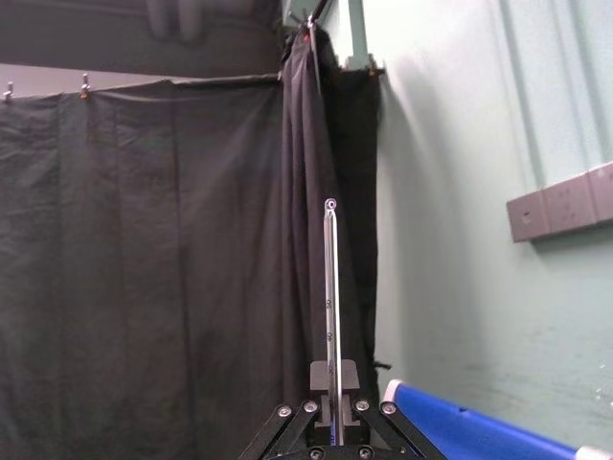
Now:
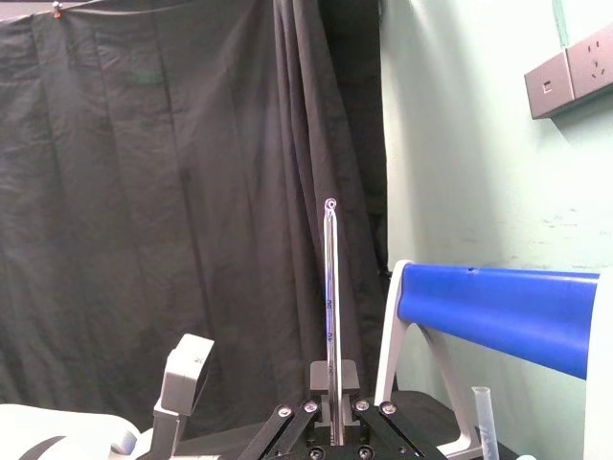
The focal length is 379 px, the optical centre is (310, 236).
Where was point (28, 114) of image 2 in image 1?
[39, 181]
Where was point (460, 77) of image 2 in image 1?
[448, 189]
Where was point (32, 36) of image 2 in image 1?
[56, 112]
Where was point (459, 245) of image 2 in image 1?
[444, 343]
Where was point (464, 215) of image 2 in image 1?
[449, 315]
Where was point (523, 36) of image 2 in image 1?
[504, 168]
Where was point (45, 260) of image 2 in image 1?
[29, 325]
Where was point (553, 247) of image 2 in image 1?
[533, 361]
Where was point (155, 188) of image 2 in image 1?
[153, 262]
